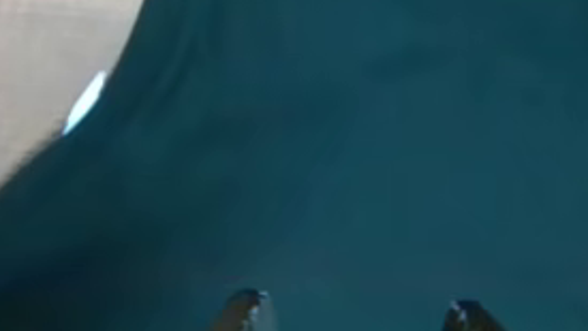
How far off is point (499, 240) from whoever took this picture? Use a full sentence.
Seen from the camera, point (499, 240) lies at a depth of 39.6 centimeters.
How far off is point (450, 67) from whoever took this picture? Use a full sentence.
Seen from the camera, point (450, 67) lies at a depth of 38.9 centimeters.
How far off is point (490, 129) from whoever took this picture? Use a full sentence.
Seen from the camera, point (490, 129) lies at a depth of 39.3 centimeters.
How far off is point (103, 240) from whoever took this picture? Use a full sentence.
Seen from the camera, point (103, 240) lies at a depth of 36.7 centimeters.
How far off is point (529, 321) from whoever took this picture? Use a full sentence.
Seen from the camera, point (529, 321) lies at a depth of 40.0 centimeters.
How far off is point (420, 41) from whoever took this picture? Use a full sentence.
Seen from the camera, point (420, 41) lies at a depth of 38.6 centimeters.
